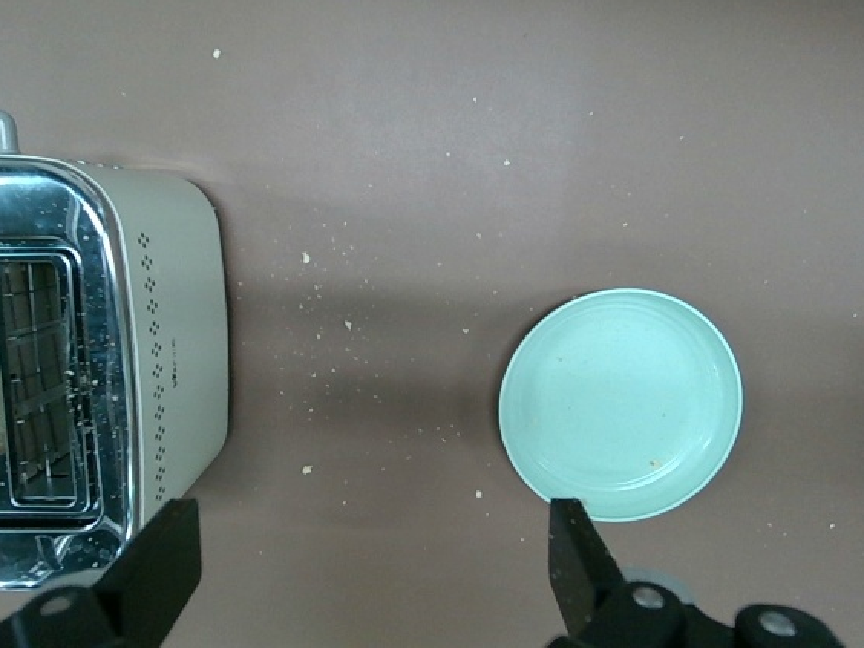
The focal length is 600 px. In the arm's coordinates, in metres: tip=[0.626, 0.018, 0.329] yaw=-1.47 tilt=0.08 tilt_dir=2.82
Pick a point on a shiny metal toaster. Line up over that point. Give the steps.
Shiny metal toaster: at (173, 373)
Where the gripper would land: (414, 298)
Offset right in the image ≈ -0.150 m
Offset up in the image ≈ -0.023 m
Image right, in the arm's axes = (cos(yaw), sin(yaw)) = (cos(-1.47), sin(-1.47)) = (0.101, -0.995)
Image up, in the arm's axes = (-sin(yaw), cos(yaw)) = (0.995, 0.101)
Move = offset right × image right + offset up × image up = -0.150 × (0.101, -0.995) + (-0.023) × (0.995, 0.101) = (-0.038, 0.147) m
Goal = tip + move = (0.626, 0.018) + (-0.038, 0.147) = (0.588, 0.165) m
Length of the move = √((-0.038)² + 0.147²) = 0.152 m
Lined up before moving (within 0.02 m)? 0.152 ≥ 0.02, so no
